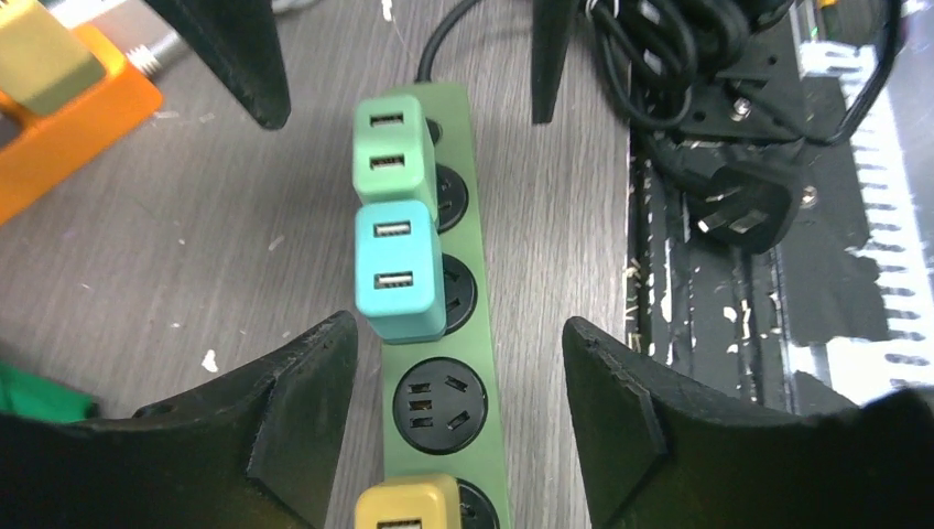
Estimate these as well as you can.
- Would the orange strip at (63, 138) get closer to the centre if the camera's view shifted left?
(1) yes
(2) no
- 1
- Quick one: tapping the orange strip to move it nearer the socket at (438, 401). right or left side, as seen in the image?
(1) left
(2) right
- 1
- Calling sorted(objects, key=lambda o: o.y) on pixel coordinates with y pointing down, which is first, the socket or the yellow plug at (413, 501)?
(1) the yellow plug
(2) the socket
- 2
